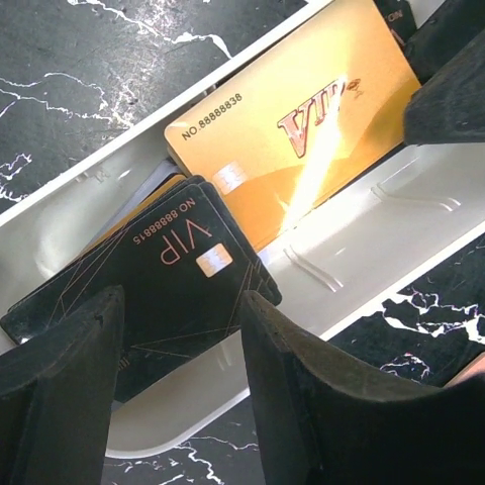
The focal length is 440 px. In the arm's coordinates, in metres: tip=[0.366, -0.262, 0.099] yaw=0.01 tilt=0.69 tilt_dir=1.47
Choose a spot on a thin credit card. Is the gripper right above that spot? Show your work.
Thin credit card: pixel (174, 258)
Where the gripper would land: (177, 292)
Offset right in the image ≈ -0.001 m
Offset up in the image ≈ 0.012 m
Image right, in the arm's axes = (cos(yaw), sin(yaw)) = (cos(0.01), sin(0.01)) = (1.000, 0.010)
Image up, in the arm's axes = (-sin(yaw), cos(yaw)) = (-0.010, 1.000)
Move = offset right * image right + offset up * image up = -0.001 * (1.000, 0.010) + 0.012 * (-0.010, 1.000) = (-0.001, 0.012) m
New position = tip + move = (0.366, -0.262) + (-0.001, 0.012) = (0.365, -0.250) m
Distance to move = sqrt((-0.001)^2 + 0.012^2) = 0.012 m
Lined up (within 0.02 m)? 0.012 < 0.02, so yes
